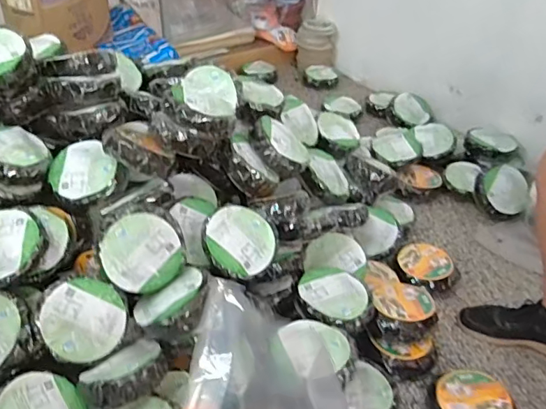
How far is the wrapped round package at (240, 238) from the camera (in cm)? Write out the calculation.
Opposite edges: (238, 205), (238, 279)
True size ≈ 16.1 cm
Apparent size = 279 − 205 = 74 px
Focal length ≈ 500 px
Depth = focal length × true size ÷ apparent size = 500 × 16.1 ÷ 74 = 108.8 cm
